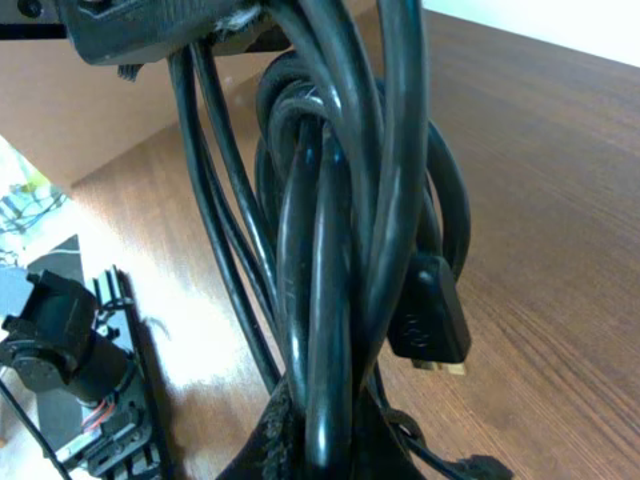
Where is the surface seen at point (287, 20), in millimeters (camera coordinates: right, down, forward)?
(-6, -39, 78)

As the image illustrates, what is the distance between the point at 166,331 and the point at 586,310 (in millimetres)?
465

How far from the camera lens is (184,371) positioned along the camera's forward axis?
495 millimetres

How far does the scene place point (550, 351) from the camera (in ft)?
1.23

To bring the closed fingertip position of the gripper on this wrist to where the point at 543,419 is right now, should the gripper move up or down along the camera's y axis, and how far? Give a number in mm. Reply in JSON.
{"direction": "down", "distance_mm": 111}

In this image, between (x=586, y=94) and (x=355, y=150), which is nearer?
(x=355, y=150)

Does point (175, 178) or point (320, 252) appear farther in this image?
point (175, 178)

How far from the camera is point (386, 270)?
74mm

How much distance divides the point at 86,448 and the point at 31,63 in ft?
2.16

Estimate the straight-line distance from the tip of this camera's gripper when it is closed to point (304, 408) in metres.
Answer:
0.02

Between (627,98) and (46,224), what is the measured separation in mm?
2866

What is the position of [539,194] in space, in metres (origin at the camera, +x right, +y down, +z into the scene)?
(0.253, -0.053, 0.490)

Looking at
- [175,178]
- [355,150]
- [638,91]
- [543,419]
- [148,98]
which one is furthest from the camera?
[148,98]

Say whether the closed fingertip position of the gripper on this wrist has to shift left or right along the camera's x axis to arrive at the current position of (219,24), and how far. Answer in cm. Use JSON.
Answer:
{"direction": "left", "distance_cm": 2.3}

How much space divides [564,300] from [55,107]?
2.890 ft

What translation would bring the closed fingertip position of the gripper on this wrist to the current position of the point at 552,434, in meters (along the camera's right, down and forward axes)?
(0.181, 0.119, 0.239)

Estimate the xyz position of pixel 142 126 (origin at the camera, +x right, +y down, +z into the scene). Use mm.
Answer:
(-366, -235, 898)

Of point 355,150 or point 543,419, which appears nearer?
point 355,150

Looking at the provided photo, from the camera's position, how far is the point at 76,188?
2.897 ft

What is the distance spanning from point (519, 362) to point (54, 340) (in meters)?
0.41

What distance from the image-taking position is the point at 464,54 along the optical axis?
0.74 meters

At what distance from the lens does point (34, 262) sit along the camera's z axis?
2.55m

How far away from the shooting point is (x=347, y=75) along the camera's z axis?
0.07 m

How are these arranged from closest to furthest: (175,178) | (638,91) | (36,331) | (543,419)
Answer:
1. (543,419)
2. (36,331)
3. (638,91)
4. (175,178)

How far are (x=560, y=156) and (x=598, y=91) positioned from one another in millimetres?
139

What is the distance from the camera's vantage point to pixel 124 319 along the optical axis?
0.55 m

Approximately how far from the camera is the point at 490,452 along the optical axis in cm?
34.1
